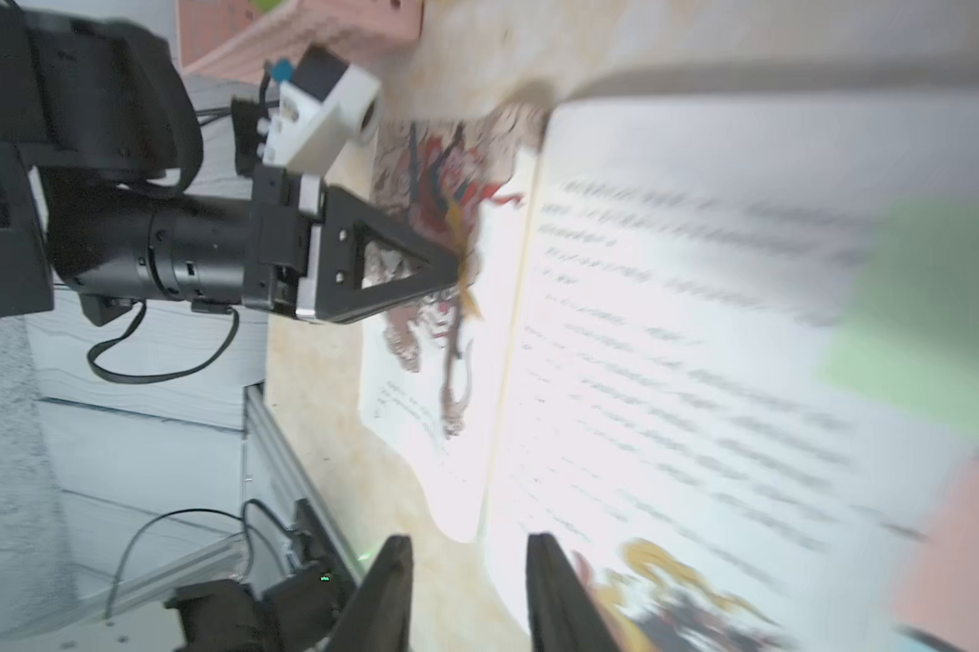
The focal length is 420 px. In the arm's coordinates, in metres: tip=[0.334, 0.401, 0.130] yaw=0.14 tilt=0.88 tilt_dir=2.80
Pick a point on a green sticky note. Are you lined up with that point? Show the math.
Green sticky note: at (940, 309)
Where the gripper would land if lowered vertically: (666, 414)
Error right in the image ≈ 0.069 m
Error up in the image ≈ 0.047 m
Image right, in the arm's axes = (cos(yaw), sin(yaw)) = (cos(0.14), sin(0.14)) = (0.990, 0.140)
Image up, in the arm's axes = (-sin(yaw), cos(yaw)) = (-0.140, 0.990)
Move = error right × image right + error up × image up = 0.069 × (0.990, 0.140) + 0.047 × (-0.140, 0.990) = (0.062, 0.056) m
Target = tip + move = (0.334, 0.401) + (0.062, 0.056) = (0.396, 0.457) m
Length of the move = √(0.062² + 0.056²) = 0.084 m
Lined up (within 0.02 m)? 0.084 ≥ 0.02, so no
